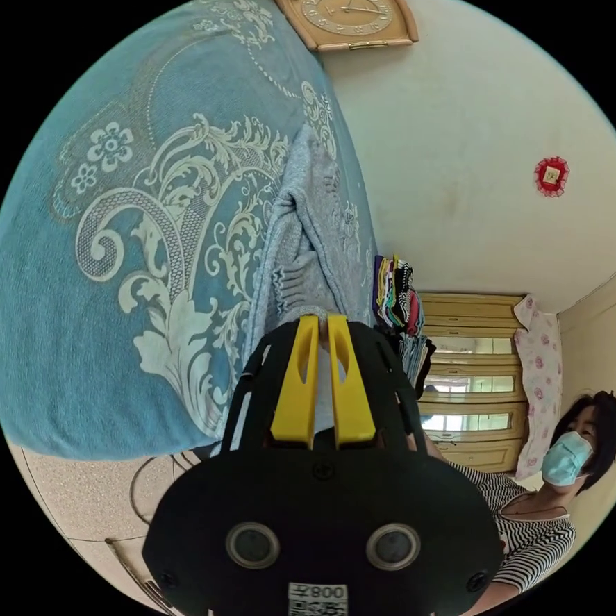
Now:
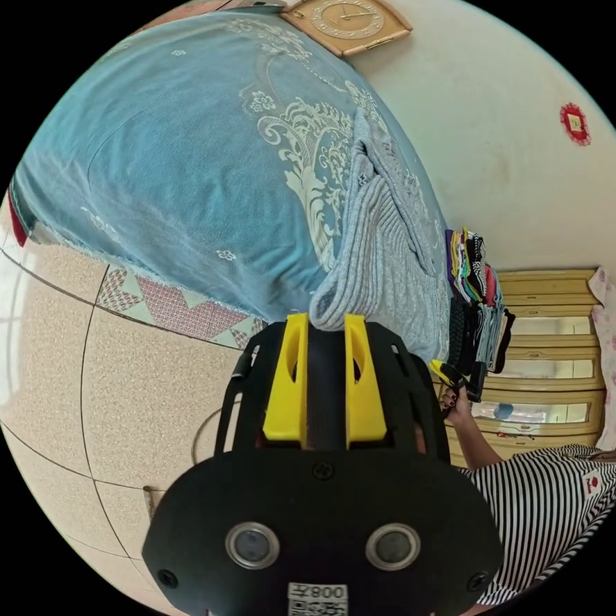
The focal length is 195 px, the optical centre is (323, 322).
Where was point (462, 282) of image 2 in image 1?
[386, 312]
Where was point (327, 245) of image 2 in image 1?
[222, 415]
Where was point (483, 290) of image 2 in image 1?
[406, 318]
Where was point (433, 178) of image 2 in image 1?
[372, 203]
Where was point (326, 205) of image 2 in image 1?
[217, 351]
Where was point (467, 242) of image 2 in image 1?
[395, 270]
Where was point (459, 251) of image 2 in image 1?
[386, 279]
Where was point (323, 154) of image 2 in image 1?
[218, 242]
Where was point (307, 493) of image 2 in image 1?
on the gripper
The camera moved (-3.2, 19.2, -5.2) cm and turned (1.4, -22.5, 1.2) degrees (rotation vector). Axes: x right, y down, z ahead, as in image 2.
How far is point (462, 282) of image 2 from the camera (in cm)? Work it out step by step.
In image 1: (386, 312)
Lens distortion: too large to triangulate
Depth by eye ≈ 101.0 cm
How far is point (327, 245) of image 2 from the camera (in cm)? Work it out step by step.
In image 1: (222, 415)
Lens distortion: too large to triangulate
Depth by eye ≈ 23.4 cm
